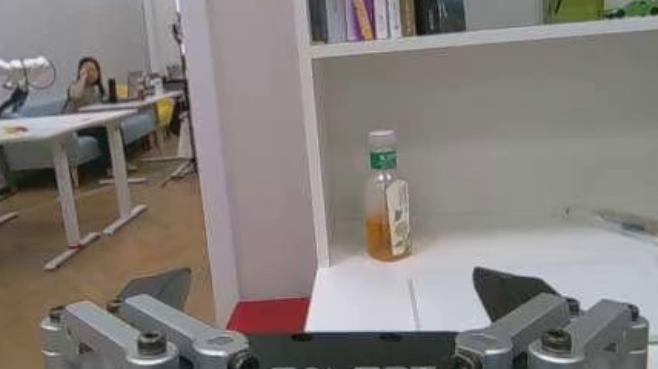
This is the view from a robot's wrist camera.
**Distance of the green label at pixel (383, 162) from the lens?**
93.1 centimetres.

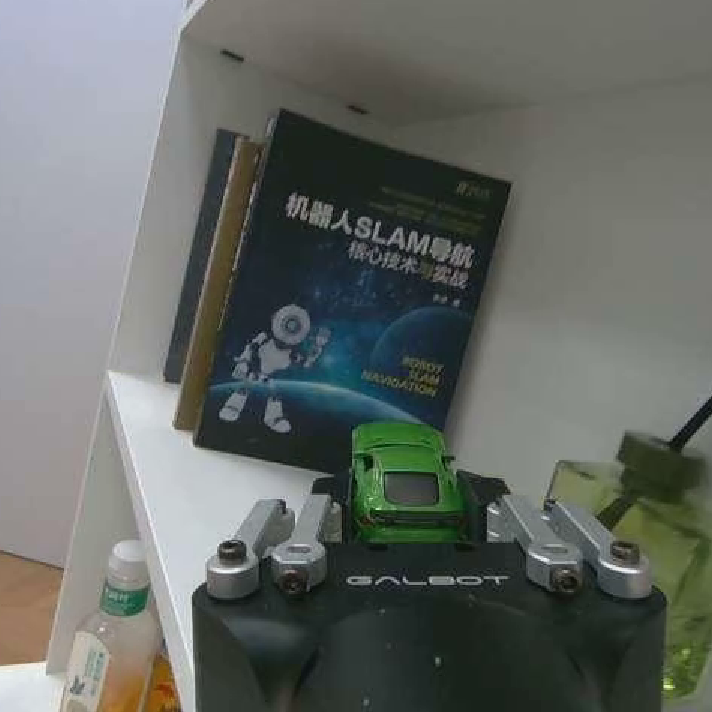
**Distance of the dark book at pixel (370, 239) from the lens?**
41.3 centimetres.

